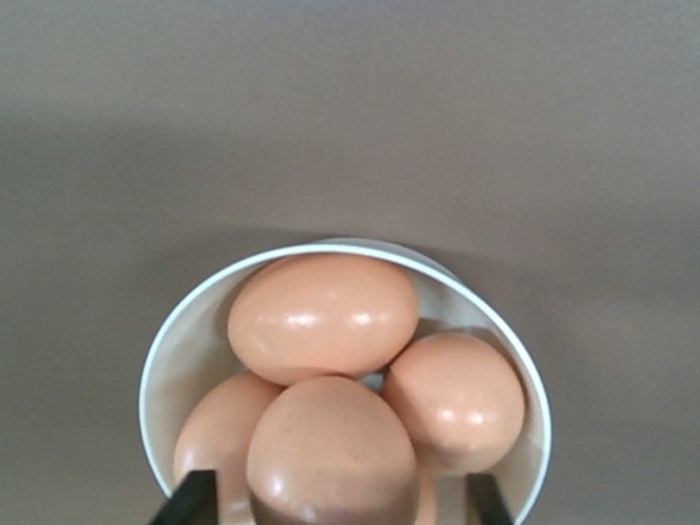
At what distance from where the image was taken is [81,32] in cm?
19.6

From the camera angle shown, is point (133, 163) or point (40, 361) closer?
point (133, 163)

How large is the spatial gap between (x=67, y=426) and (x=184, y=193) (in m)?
0.113

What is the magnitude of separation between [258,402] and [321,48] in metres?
0.110

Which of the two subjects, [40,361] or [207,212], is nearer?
[207,212]

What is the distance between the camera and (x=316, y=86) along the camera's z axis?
19.1 centimetres

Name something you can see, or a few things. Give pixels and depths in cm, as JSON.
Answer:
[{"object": "top egg", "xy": [334, 475], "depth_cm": 15.3}]

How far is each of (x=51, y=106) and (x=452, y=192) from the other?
134 mm

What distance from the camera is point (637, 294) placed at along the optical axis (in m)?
0.198

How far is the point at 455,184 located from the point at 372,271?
0.134 feet

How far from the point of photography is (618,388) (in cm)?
21.0

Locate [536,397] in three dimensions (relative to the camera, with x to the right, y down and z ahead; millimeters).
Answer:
(56, 41, 181)

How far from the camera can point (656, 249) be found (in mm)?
192

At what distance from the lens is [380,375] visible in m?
0.197

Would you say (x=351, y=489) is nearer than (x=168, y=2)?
Yes

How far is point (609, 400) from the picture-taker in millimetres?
212

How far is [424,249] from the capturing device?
203mm

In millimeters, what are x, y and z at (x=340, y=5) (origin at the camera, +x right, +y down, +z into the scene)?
(-3, -76, 182)
